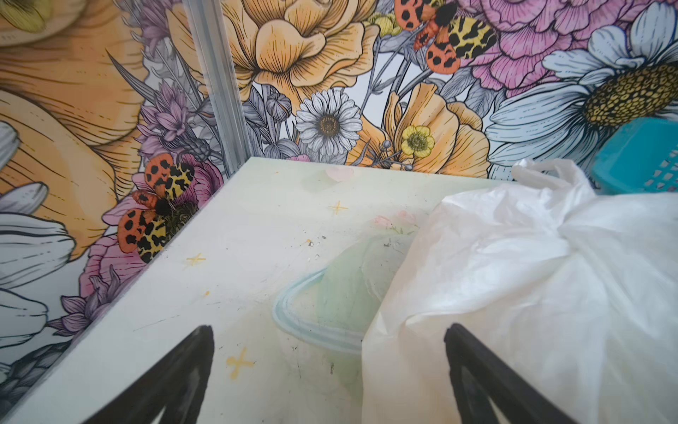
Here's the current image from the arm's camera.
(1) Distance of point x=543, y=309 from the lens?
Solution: 10.1cm
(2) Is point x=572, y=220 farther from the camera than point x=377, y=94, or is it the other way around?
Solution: Point x=377, y=94
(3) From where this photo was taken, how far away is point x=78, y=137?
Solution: 24.5cm
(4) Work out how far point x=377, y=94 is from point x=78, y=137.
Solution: 39.4cm
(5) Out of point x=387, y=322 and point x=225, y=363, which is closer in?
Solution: Point x=387, y=322
